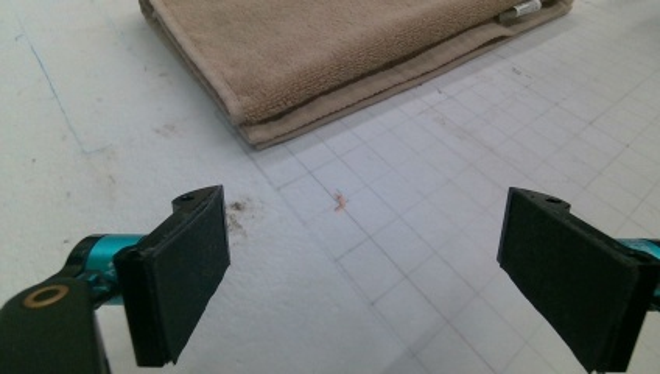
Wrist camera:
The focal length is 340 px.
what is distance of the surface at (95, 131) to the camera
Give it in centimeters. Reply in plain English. The surface at (95, 131) lies at roughly 18.5 cm from the camera.
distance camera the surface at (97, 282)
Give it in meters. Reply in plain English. The surface at (97, 282) is at a depth of 0.068 m.
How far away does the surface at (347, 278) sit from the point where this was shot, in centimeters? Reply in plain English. Relative to the camera, the surface at (347, 278) sits at a depth of 14.0 cm.
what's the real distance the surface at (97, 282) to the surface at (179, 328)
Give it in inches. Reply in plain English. Straight-line distance, the surface at (97, 282) to the surface at (179, 328): 0.7 in.
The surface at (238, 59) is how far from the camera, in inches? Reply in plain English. Relative to the camera, the surface at (238, 59) sits at a depth of 7.9 in.
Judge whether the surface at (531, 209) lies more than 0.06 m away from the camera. Yes.
